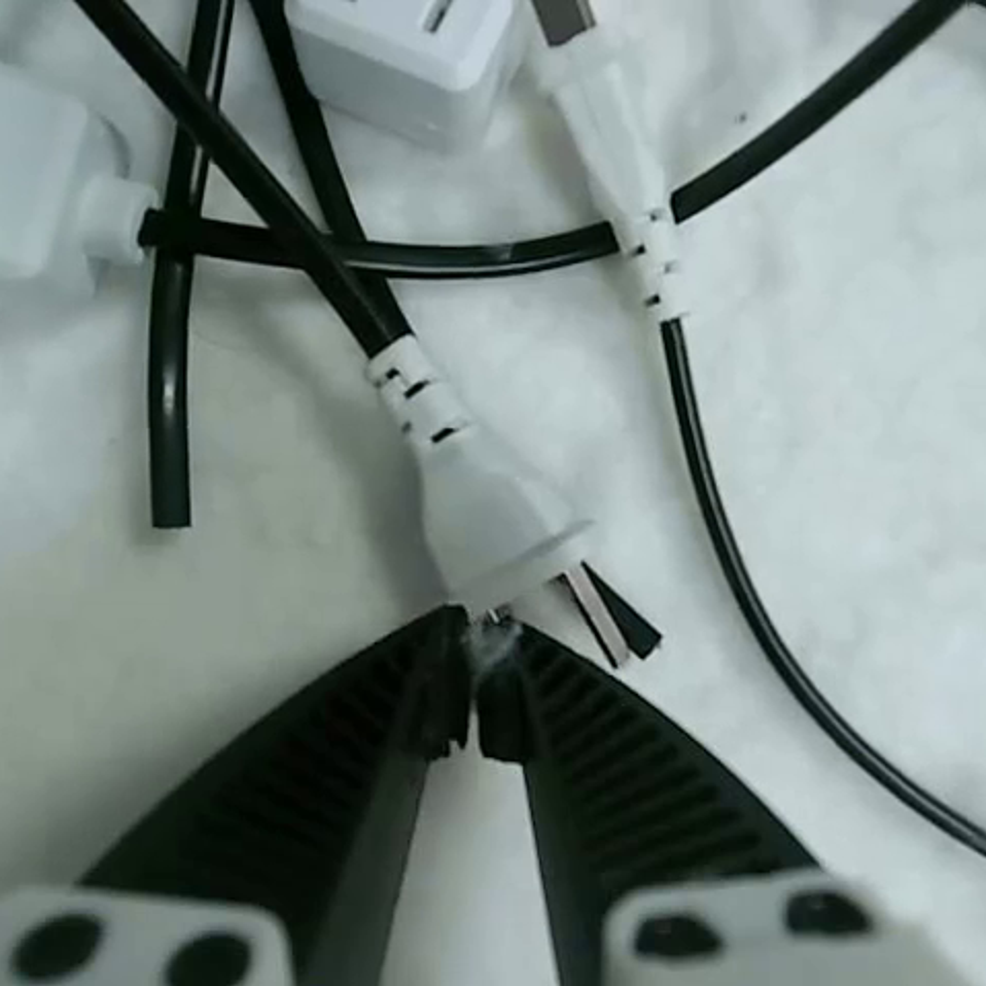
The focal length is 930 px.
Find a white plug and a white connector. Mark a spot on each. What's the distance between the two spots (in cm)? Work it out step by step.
White plug: pixel (420, 71), depth ≈ 12.9 cm
White connector: pixel (15, 196), depth ≈ 12.4 cm
Difference across the image ≈ 5.6 cm
Depth difference = 12.9 - 12.4 = 0.5 cm
Distance = √(difference across the image² + depth difference²) = √(5.6² + 0.5²) = 5.6 cm
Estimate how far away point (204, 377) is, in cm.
14.1
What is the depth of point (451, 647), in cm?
11.8
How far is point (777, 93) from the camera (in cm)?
14.3
